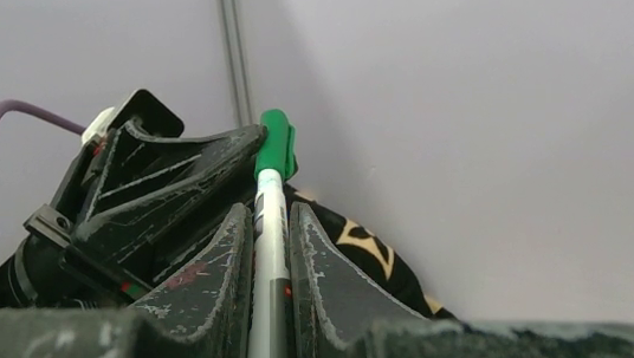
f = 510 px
Identify the one closer to the camera: the surface at (267, 168) or the surface at (441, 273). -> The surface at (267, 168)
From the camera, how far is the surface at (103, 147) (centimeters)? No need to be exact. -> 27 cm
Say which is nearer to the lens: the surface at (389, 284) or the surface at (629, 103). -> The surface at (629, 103)
